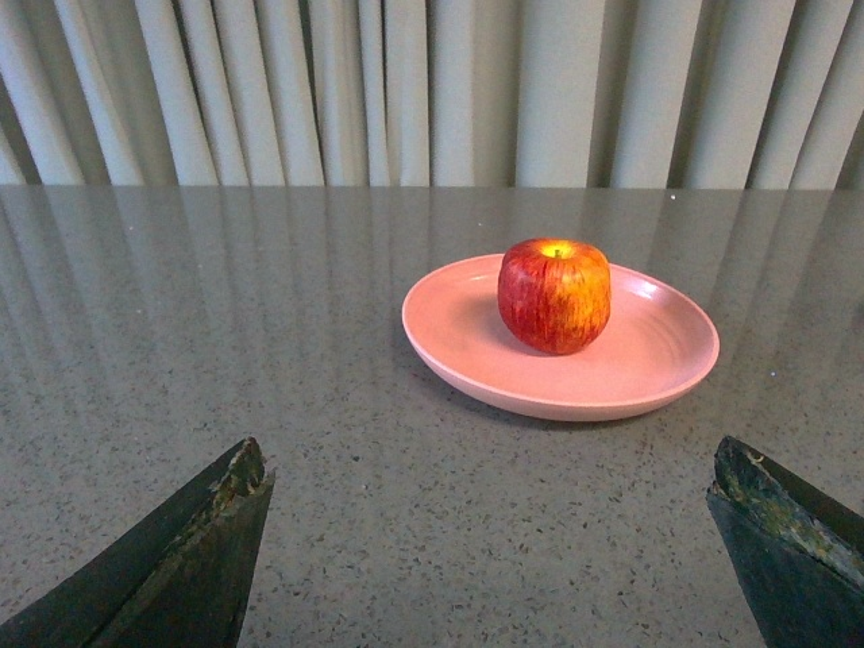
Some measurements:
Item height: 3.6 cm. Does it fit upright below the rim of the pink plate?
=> nope
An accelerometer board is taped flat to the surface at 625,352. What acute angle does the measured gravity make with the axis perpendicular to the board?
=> 4 degrees
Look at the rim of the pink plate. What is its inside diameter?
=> 18.5 cm
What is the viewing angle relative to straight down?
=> 61 degrees
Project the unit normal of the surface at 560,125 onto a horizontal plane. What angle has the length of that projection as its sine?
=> 85 degrees
